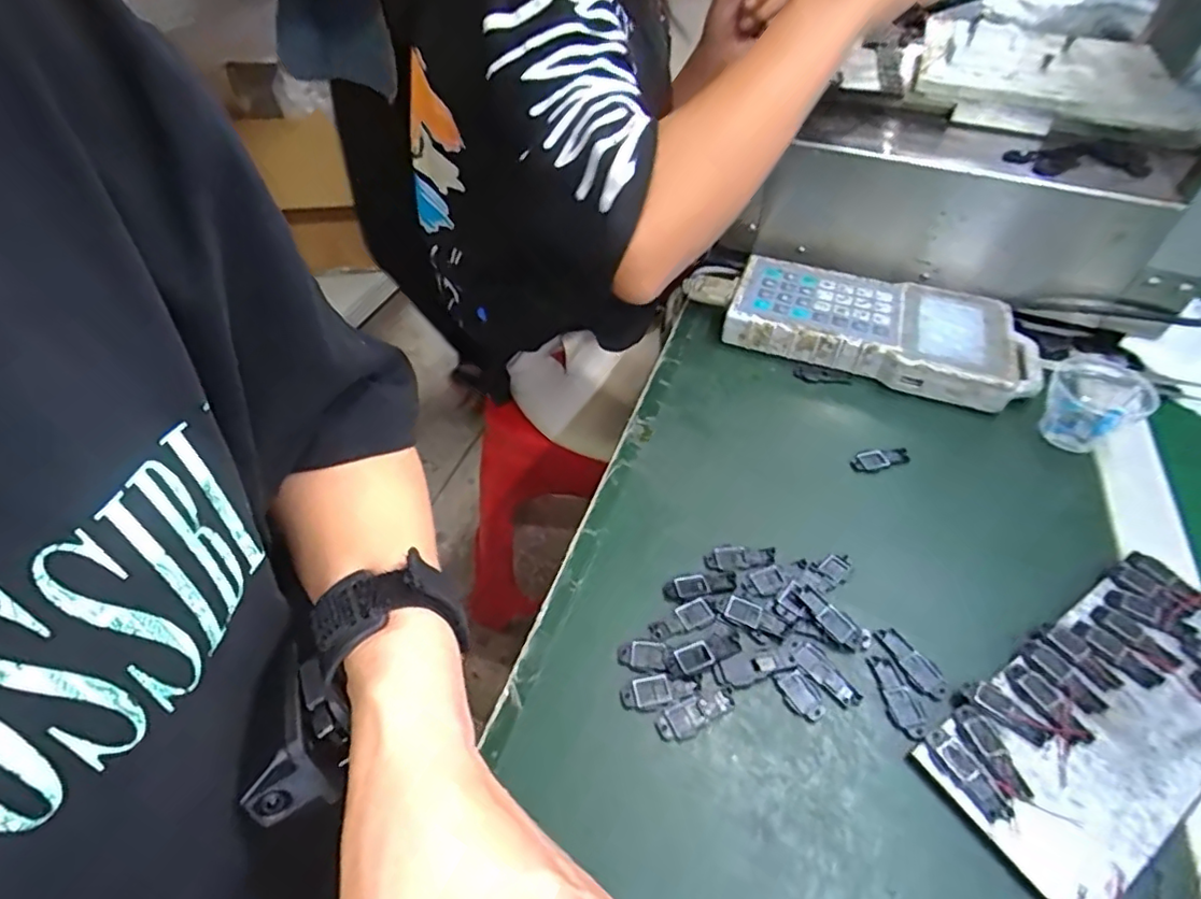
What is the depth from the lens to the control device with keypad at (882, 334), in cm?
48.1
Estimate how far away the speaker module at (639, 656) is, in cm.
31.6
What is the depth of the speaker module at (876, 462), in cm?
41.0
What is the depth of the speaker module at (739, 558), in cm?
35.5
